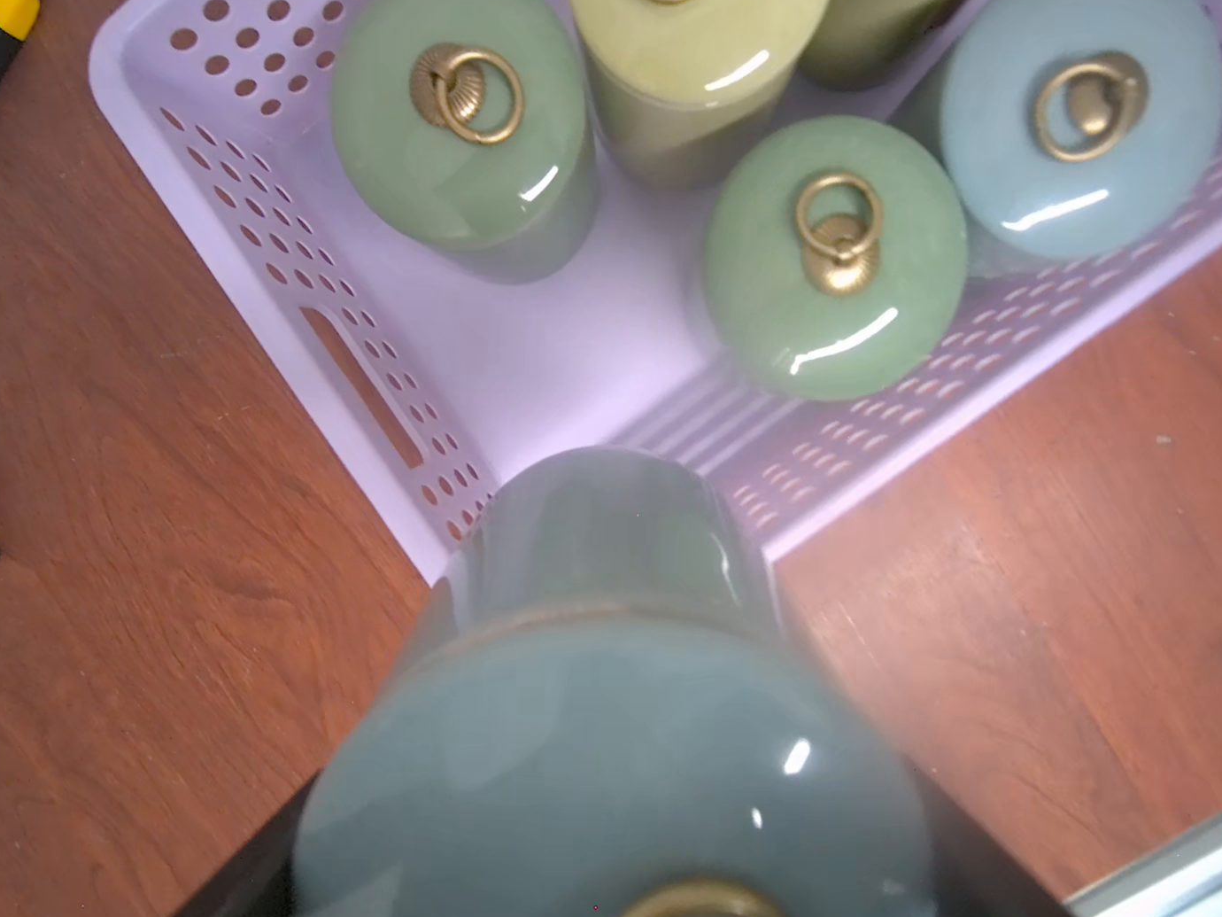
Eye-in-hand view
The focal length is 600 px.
How wide does the green canister at (x=833, y=271) measure? Reply in plain English.
The estimated width of the green canister at (x=833, y=271) is 7.8 centimetres.
